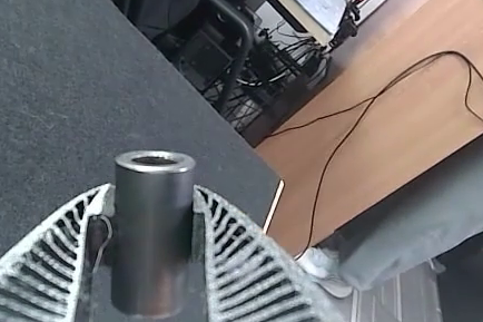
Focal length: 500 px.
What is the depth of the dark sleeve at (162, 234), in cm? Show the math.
Real size ~ 1.9 cm
Edge pixels: (113, 231), (191, 236)
Size in pixels = sqrt((191 - 113)**2 + (236 - 231)**2) = 78 px
Depth = focal length * real size / size in pixels = 500 * 1.9 / 78 = 12.2 cm
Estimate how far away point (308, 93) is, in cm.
115.7
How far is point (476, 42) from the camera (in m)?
0.93
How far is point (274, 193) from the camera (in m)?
0.39
